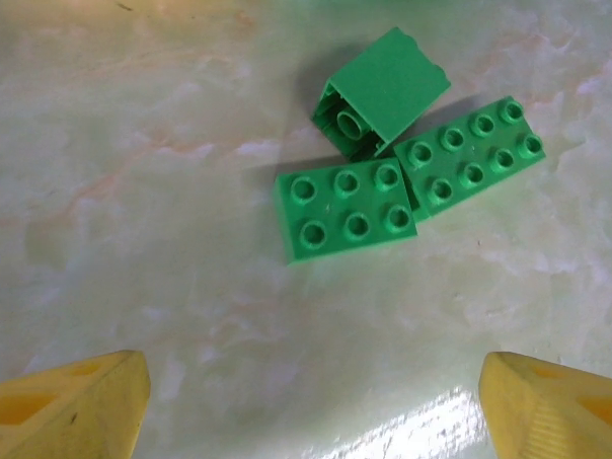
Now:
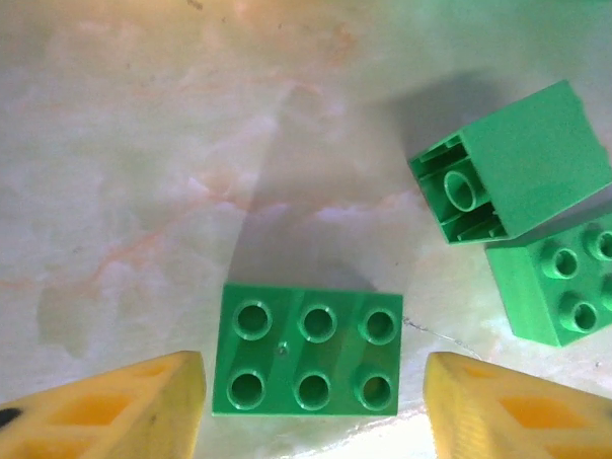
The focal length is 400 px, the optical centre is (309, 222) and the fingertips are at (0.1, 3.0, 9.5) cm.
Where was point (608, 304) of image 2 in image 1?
[463, 182]
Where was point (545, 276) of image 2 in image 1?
[412, 167]
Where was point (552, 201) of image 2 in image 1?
[408, 112]
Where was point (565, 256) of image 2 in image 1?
[423, 150]
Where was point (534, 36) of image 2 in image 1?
[395, 8]
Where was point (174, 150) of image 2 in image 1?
[121, 113]
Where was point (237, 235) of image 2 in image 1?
[176, 170]
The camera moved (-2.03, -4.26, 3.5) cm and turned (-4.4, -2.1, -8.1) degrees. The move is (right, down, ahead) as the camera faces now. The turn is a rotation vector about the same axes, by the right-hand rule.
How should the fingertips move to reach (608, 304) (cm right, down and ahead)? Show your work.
In image 1: (463, 182)
Lens distortion: small
Without the rotation = (463, 182) rotated by (4.4, 2.1, 8.1) degrees = (488, 174)
Parallax in y = 174 - 304 = -130 px
Pixels from centre = 174 - 222 = -48 px
Depth = (focal length × move down - pixels from centre × move ahead) / parallax = (400 × (-4.26) - (-48) × 3.5) / (-130) = (-1704 - (-168)) / (-130) = -1536 / (-130) = 11.8 cm
Right of the camera ≈ 9.0 cm
Down from the camera ≈ 2.5 cm
Offset = (right, down, depth) - fingertips = (9.0, 2.5, 11.8) - (0.1, 3.0, 9.5) = (8.9, -0.5, 2.3) cm
Between the fingers? no
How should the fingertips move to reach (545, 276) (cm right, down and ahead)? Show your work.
In image 1: (412, 167)
Lens distortion: small
Without the rotation = (412, 167) rotated by (4.4, 2.1, 8.1) degrees = (438, 151)
Parallax in y = 151 - 276 = -125 px
Pixels from centre = 151 - 222 = -71 px
Depth = (focal length × move down - pixels from centre × move ahead) / parallax = (400 × (-4.26) - (-71) × 3.5) / (-125) = (-1704 - (-248.5)) / (-125) = -1455.5 / (-125) = 11.6 cm
Right of the camera = (x - centre x) × depth / focal length = (545 - 309) × 11.6 / 400 = 6.8 cm
Down from the camera = (y - centre y) × depth / focal length = (276 - 222) × 11.6 / 400 = 1.6 cm
Offset = (right, down, depth) - fingertips = (6.8, 1.6, 11.6) - (0.1, 3.0, 9.5) = (6.7, -1.4, 2.1) cm
Between the fingers? no
